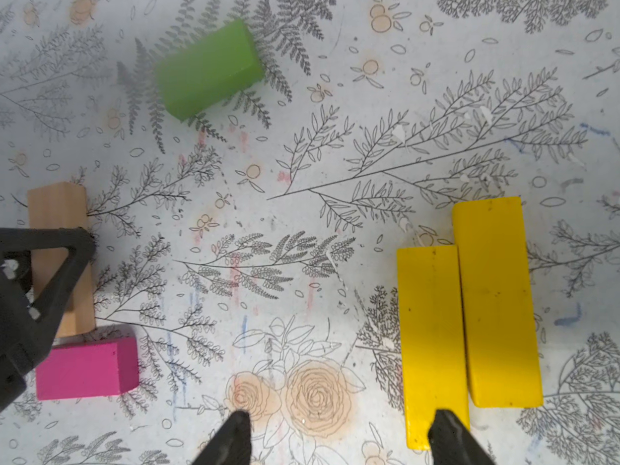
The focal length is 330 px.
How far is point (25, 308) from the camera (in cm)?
16.4
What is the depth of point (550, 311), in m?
0.165
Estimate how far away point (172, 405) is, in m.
0.202
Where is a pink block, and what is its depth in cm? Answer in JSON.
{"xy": [86, 369], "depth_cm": 19.7}
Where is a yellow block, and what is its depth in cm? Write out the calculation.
Pixel: (430, 295)
Edge pixels: (402, 349), (464, 345)
Apparent size = √((464 - 402)² + (349 - 345)²) = 62 px
True size ≈ 3.0 cm
Distance from the camera = focal length · true size / apparent size = 330 · 3.0 / 62 = 16.0 cm
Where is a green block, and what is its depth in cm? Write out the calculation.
Pixel: (215, 68)
Edge pixels: (161, 96), (254, 46)
Apparent size = √((254 - 161)² + (96 - 46)²) = 106 px
True size ≈ 6.3 cm
Distance from the camera = focal length · true size / apparent size = 330 · 6.3 / 106 = 19.6 cm
